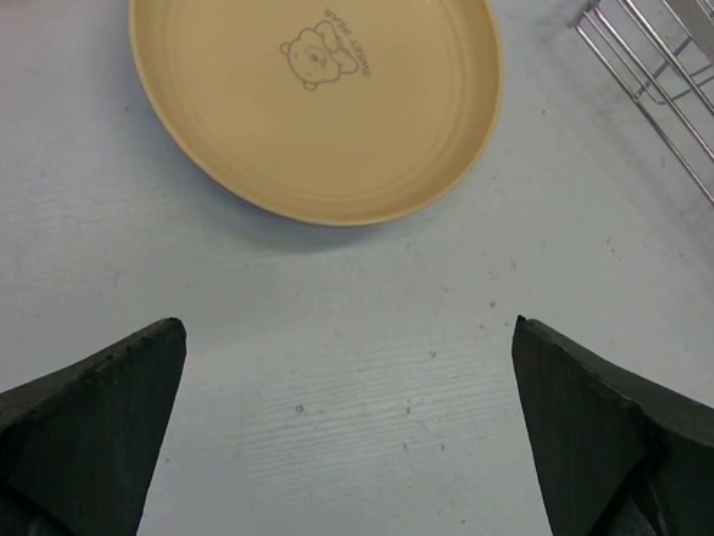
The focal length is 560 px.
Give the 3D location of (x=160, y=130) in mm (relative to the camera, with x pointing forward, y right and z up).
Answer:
(306, -107, 75)

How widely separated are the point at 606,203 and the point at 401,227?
15.0cm

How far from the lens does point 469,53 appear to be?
0.325 metres

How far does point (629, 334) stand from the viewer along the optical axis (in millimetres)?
376

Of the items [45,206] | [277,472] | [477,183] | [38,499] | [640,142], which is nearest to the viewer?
[38,499]

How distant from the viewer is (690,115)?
398 millimetres

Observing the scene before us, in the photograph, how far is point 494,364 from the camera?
35.0 cm

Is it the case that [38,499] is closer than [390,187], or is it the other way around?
[38,499]

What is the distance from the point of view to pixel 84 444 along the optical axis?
9.9 centimetres

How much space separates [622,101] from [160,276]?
12.83 inches

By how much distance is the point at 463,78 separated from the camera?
32.5 centimetres

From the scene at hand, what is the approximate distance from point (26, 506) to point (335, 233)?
9.99 inches

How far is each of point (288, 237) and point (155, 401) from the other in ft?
0.643

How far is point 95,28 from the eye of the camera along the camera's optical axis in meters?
0.300

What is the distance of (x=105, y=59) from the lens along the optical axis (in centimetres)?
30.1

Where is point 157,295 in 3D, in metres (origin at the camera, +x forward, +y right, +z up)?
(0.302, -0.106, -0.014)

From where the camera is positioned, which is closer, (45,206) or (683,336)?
(45,206)

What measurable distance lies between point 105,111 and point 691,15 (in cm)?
30.5

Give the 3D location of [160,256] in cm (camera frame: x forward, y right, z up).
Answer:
(30.3, -10.5, 0.6)

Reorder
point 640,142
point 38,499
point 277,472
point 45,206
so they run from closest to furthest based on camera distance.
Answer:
point 38,499 < point 45,206 < point 277,472 < point 640,142

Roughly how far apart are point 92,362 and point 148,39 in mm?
208

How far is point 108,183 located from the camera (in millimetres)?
298

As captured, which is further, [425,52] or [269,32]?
[425,52]
